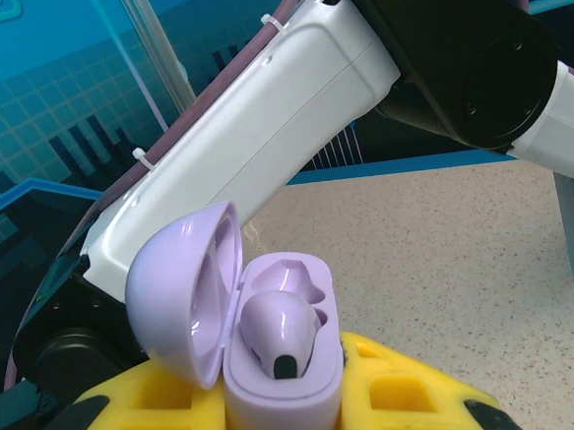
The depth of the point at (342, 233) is 62.9 cm.
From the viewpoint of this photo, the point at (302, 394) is 5.5 cm away.
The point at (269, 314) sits 6.0 cm from the camera.
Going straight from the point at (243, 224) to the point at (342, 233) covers 44.6 cm.
